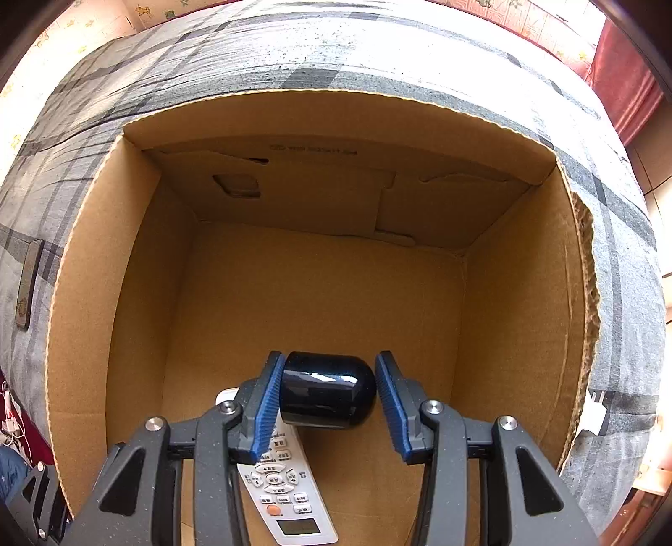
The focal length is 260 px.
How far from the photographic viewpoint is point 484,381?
116mm

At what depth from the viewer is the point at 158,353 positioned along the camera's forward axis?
0.506 feet

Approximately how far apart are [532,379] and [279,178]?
154mm

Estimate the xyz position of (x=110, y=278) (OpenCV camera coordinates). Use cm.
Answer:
(-11.3, -0.7, 9.7)

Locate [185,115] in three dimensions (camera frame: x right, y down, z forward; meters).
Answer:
(-0.066, -0.080, 0.083)

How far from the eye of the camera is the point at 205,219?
0.179 metres

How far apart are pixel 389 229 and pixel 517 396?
0.407 ft

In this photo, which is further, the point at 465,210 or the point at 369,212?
the point at 369,212

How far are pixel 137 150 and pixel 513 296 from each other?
212 mm

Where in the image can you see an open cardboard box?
(84, 273)

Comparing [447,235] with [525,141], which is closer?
[525,141]

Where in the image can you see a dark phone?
(30, 286)

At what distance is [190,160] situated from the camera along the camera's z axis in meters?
0.114

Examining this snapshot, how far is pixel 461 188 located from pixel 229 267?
0.158m

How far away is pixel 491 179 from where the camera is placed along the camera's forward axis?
0.093m

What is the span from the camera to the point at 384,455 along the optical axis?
0.146 meters

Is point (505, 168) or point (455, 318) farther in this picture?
point (455, 318)

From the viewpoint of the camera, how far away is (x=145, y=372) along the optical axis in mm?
138

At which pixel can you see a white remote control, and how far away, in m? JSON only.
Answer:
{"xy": [281, 482], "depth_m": 0.126}

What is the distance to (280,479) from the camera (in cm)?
12.5
